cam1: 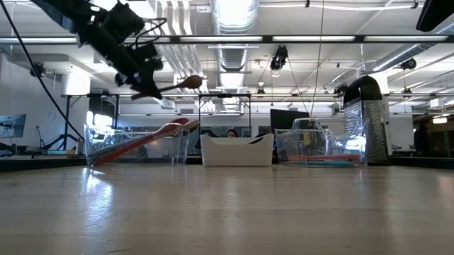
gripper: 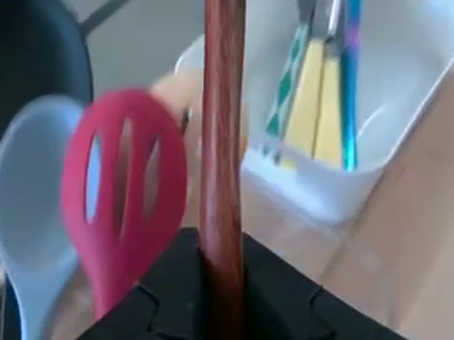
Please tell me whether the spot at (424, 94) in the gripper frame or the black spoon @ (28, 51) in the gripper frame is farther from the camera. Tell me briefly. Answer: The spot at (424, 94) in the gripper frame is the farther one.
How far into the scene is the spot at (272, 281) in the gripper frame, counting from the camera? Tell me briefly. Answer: 8.0 centimeters from the camera.
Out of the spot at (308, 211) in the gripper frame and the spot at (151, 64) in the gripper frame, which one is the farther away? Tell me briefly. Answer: It would be the spot at (151, 64) in the gripper frame.
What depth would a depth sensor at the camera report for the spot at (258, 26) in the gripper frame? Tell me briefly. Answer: I'd say 34.7 centimeters.
